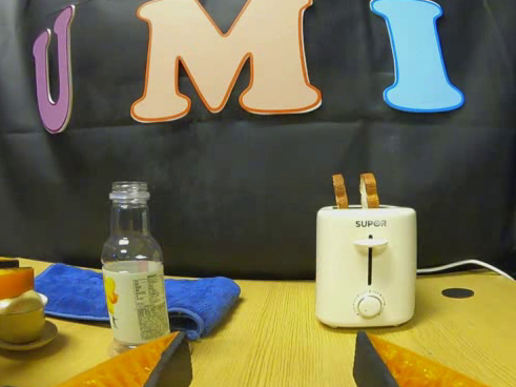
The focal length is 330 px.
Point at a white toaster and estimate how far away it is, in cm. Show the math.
Pixel: (363, 235)
Edges: (315, 266), (415, 266)
Size in pixels = 415 - 315 = 100 px
Actual size ≈ 13.2 cm
Distance from the camera = focal length * actual size / size in pixels = 330 * 13.2 / 100 = 43.6 cm
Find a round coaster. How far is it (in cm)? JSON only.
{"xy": [50, 329], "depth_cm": 30.7}
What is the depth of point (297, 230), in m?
0.66
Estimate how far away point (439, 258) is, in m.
0.64
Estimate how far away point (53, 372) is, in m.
0.24
